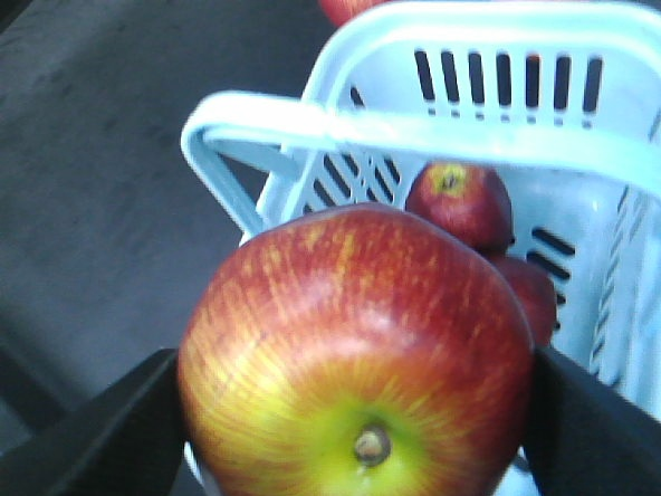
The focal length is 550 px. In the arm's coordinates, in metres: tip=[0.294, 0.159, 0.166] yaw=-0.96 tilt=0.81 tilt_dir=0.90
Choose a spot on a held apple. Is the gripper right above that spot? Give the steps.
Held apple: at (357, 374)
Going straight down, the gripper lands at: (354, 390)
Error right in the image ~ 0.007 m
Error up in the image ~ -0.001 m
Image right, in the arm's axes = (cos(yaw), sin(yaw)) = (cos(-0.96), sin(-0.96)) = (0.574, -0.819)
Image up, in the arm's axes = (-sin(yaw), cos(yaw)) = (0.819, 0.574)
Move = error right * image right + error up * image up = 0.007 * (0.574, -0.819) + (-0.001) * (0.819, 0.574) = (0.003, -0.006) m
Target = tip + move = (0.294, 0.159) + (0.003, -0.006) = (0.297, 0.153) m
Distance to move = sqrt(0.003**2 + (-0.006)**2) = 0.007 m
Lined up (within 0.02 m)? 0.007 < 0.02, so yes
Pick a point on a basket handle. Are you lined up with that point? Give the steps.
Basket handle: at (447, 134)
Going straight down, the gripper lands at: (354, 390)
Error right in the image ~ 0.021 m
Error up in the image ~ 0.081 m
Image right, in the arm's axes = (cos(yaw), sin(yaw)) = (cos(-0.96), sin(-0.96)) = (0.574, -0.819)
Image up, in the arm's axes = (-sin(yaw), cos(yaw)) = (0.819, 0.574)
Move = error right * image right + error up * image up = 0.021 * (0.574, -0.819) + 0.081 * (0.819, 0.574) = (0.078, 0.029) m
Target = tip + move = (0.294, 0.159) + (0.078, 0.029) = (0.372, 0.188) m
Distance to move = sqrt(0.078**2 + 0.029**2) = 0.083 m
Lined up (within 0.02 m)? 0.083 >= 0.02, so no
